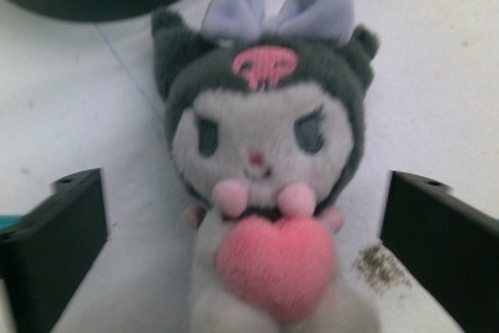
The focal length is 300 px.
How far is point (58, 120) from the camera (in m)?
0.13
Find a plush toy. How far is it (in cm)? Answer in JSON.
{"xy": [264, 78], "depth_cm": 8.6}
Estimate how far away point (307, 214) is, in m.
0.08
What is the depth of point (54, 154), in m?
0.13
